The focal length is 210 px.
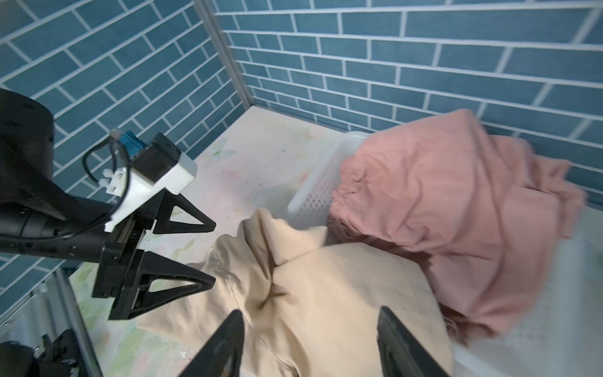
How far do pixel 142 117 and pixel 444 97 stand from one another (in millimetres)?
747

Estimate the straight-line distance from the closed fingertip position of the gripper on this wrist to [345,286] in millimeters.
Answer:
189

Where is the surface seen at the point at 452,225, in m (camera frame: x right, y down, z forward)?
(0.220, 0.042, 0.318)

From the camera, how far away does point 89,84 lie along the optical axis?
495mm

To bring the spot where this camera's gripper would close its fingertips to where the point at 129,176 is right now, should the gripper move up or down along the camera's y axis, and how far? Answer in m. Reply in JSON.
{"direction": "up", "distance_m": 0.066}

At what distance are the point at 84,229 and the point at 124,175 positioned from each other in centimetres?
5.7

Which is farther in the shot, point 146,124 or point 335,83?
point 146,124

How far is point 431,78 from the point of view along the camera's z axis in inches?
15.47

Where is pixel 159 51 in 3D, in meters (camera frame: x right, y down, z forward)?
(-0.392, -0.358, 0.569)

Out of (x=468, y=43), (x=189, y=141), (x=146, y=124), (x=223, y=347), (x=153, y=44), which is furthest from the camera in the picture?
(x=189, y=141)

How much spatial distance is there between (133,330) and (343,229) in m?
0.46

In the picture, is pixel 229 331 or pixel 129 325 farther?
pixel 129 325

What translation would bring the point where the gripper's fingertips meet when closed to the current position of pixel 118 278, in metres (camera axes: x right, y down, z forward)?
(-0.165, 0.018, 0.093)

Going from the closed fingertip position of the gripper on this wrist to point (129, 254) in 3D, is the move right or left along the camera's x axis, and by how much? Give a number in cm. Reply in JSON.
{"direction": "left", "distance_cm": 16.0}

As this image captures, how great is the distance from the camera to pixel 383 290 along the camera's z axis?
25.9 centimetres

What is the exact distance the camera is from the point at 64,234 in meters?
0.18

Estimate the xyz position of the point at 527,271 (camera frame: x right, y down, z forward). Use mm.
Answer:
(282, 91, 270)

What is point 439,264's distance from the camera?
0.999ft

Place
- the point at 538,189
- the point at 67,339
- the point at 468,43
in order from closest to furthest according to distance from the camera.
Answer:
1. the point at 538,189
2. the point at 468,43
3. the point at 67,339

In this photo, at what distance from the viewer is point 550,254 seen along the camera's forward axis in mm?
263

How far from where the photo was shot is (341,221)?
39.4 centimetres

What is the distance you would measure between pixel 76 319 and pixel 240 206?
41.5cm

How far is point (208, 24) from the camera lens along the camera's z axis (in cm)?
62.4

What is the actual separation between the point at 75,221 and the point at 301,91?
0.57 m

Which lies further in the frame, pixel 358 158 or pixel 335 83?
pixel 335 83

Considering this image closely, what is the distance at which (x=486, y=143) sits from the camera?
307 millimetres

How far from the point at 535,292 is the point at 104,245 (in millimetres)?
465
